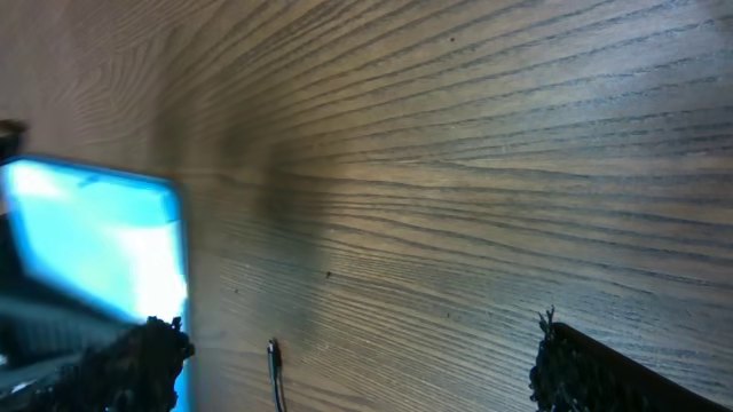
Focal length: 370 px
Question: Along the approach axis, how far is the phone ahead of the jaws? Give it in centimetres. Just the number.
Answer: 6.0

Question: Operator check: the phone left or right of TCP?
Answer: left

